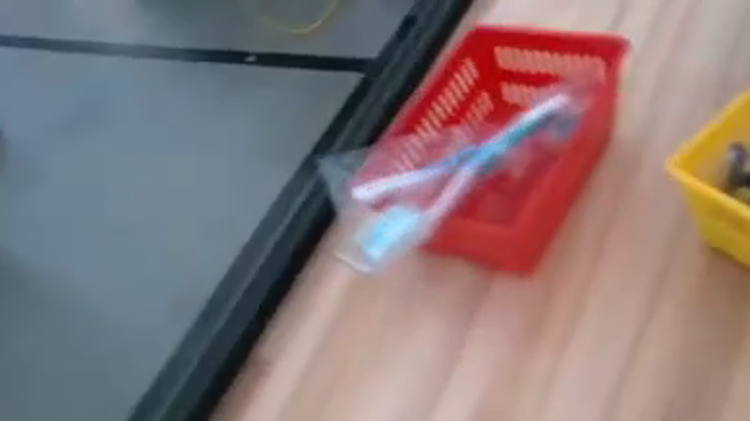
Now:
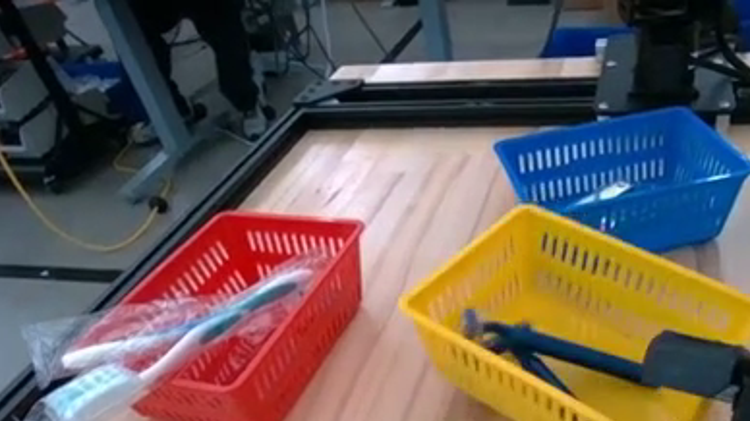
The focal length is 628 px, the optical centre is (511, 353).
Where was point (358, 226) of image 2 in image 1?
[623, 46]
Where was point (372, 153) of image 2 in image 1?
out of view
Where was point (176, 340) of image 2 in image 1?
[450, 177]
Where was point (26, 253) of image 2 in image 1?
[231, 39]
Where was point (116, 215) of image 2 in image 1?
out of view
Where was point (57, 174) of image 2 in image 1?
out of view
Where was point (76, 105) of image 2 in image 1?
out of view
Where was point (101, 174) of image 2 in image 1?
out of view
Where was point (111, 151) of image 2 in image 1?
out of view
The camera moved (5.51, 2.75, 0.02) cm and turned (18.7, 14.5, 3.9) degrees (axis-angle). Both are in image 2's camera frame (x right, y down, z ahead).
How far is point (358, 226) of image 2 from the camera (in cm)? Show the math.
Match in image 1: (623, 46)
Lens distortion: small
Corrected for the turn = (623, 46) rotated by (-18.7, -14.5, -3.9) degrees = (446, 273)
Shift in x = 446 − 358 = 88 px
Pixels from centre = 446 − 511 = -65 px
Depth = (focal length × move right − pixels from centre × move ahead) ÷ shift = (628 × 5.51 − (-65) × 0.02) ÷ 88 = (3460.28 − (-1.3)) ÷ 88 = 3461.58 ÷ 88 = 39.3 cm
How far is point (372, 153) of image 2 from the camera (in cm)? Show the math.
Match in image 1: out of view, so can't triangulate
Estimated depth ≈ 59.8 cm
